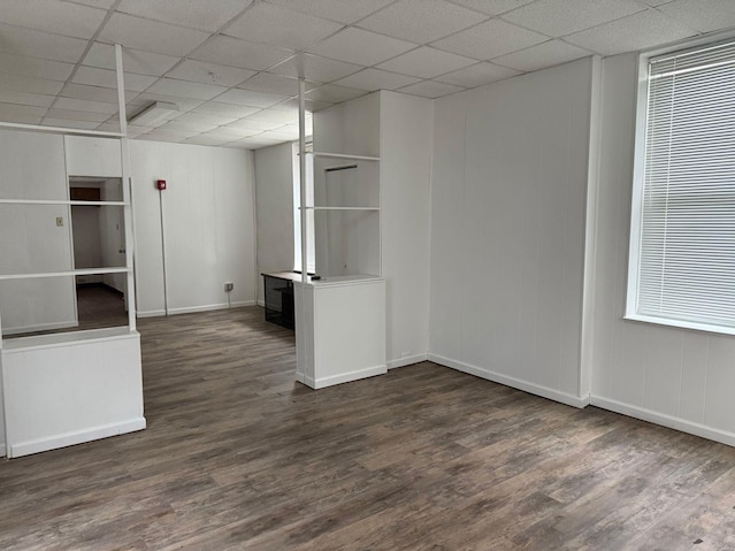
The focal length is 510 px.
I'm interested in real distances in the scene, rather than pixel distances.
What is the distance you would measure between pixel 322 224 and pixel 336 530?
3830mm

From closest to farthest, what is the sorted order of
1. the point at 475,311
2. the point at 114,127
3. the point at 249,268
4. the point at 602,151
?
1. the point at 602,151
2. the point at 475,311
3. the point at 114,127
4. the point at 249,268

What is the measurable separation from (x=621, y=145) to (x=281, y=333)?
4633 millimetres

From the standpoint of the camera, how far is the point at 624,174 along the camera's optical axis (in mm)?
3798

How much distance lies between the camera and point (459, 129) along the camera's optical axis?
4917mm

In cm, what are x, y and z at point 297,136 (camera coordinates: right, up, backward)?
(-101, 199, -727)

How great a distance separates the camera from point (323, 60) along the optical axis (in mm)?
3924

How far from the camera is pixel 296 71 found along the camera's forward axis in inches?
166

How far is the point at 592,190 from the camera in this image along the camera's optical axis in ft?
12.9

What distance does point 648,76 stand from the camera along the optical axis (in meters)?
3.71

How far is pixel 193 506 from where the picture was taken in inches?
107

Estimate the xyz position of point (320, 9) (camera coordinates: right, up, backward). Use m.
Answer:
(-0.28, 1.56, -2.98)

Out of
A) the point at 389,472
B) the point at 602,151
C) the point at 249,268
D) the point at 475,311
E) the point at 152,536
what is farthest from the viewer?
the point at 249,268

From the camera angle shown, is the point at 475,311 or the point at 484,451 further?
the point at 475,311

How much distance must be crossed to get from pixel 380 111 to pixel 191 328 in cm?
414

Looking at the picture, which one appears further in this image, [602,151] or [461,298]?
[461,298]

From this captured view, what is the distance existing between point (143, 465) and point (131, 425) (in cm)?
57

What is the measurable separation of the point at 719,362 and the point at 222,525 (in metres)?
3.29

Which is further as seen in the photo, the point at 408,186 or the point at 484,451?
the point at 408,186

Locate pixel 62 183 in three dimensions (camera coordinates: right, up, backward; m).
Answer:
(-4.14, 1.25, -6.88)

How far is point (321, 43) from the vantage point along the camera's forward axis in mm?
3548

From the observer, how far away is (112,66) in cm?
405

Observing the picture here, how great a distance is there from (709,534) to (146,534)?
2730 mm
